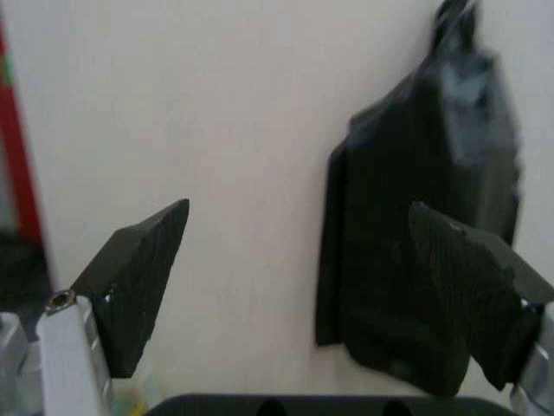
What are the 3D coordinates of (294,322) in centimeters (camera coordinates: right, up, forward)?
(3.7, -15.7, 52.2)

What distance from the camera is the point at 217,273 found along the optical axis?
490 mm

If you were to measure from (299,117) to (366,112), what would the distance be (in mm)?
96

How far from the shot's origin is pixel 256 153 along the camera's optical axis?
0.43 metres

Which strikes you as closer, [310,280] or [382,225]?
[382,225]

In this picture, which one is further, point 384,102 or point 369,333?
point 369,333

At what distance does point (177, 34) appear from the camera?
38.3cm

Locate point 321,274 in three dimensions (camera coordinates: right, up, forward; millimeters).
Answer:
(77, -79, 461)

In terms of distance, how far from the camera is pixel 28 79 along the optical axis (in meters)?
0.40

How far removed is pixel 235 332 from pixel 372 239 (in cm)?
28.2

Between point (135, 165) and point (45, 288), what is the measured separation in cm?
26.8

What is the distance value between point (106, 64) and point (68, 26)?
56 mm

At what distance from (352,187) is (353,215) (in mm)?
34

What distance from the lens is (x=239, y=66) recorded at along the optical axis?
39.7 centimetres

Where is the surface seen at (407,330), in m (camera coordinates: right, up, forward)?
(0.205, -0.140, 0.432)

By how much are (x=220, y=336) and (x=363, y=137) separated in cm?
36.8

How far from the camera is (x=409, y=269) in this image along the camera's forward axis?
421mm

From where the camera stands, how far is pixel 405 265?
0.42m

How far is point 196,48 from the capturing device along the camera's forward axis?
389 millimetres

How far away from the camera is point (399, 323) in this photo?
17.12 inches
